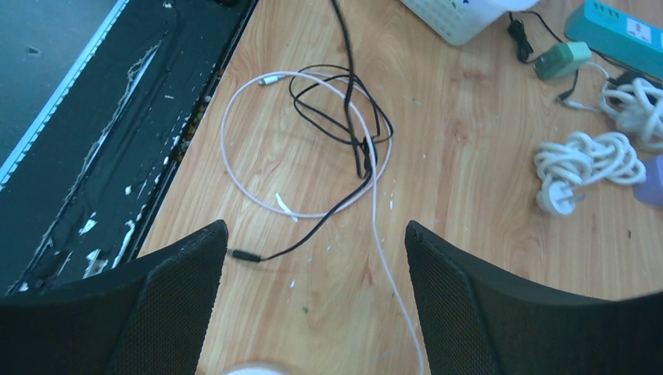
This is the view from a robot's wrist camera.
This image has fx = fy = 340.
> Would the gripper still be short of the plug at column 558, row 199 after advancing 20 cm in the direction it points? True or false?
False.
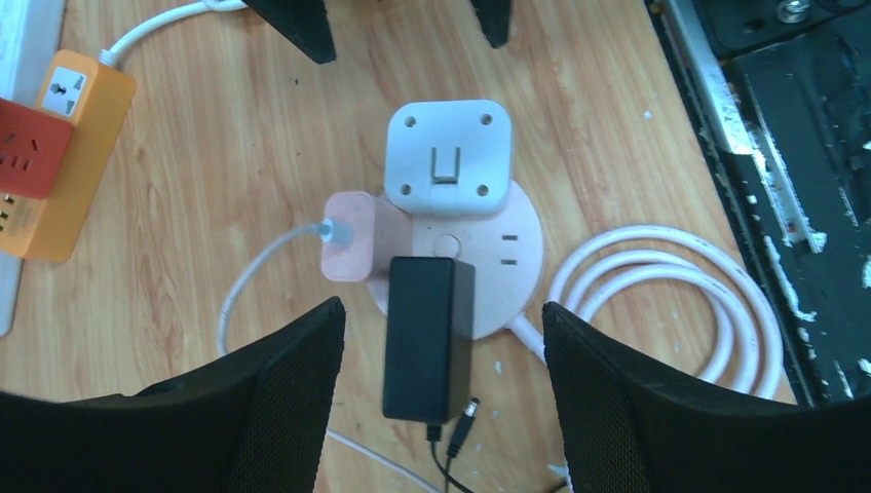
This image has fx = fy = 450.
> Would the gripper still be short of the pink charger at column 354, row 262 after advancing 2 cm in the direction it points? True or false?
True.
